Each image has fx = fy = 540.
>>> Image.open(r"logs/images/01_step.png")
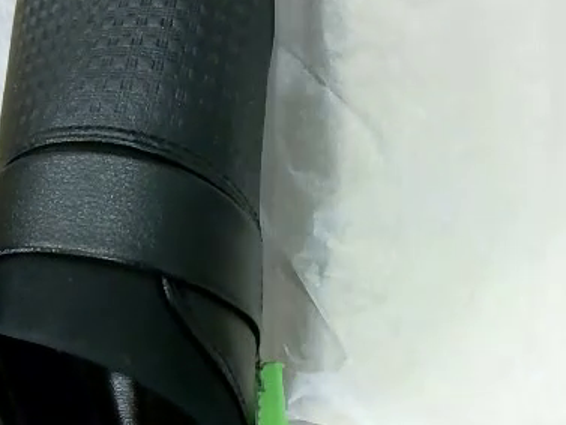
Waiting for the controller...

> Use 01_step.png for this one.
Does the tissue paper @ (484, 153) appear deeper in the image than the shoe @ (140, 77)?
yes
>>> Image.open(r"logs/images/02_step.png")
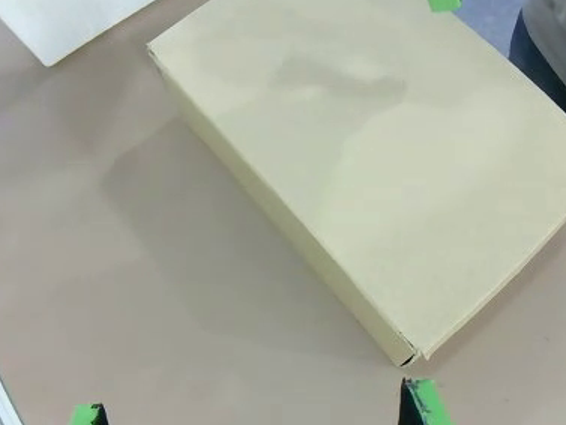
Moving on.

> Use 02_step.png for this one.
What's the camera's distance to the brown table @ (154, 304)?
roughly 49.4cm
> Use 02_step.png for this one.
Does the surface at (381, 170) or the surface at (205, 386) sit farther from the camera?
the surface at (205, 386)
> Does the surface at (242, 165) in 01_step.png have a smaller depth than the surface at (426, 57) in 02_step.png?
yes
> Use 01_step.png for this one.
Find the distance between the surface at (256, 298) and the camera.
roughly 11.6cm
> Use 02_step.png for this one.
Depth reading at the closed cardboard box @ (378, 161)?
roughly 38.8cm
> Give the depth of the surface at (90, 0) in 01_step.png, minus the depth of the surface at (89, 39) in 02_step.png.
-50.9cm
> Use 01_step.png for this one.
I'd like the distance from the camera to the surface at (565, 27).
roughly 20.3cm
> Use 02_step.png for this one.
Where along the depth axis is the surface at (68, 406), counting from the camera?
roughly 47.0cm
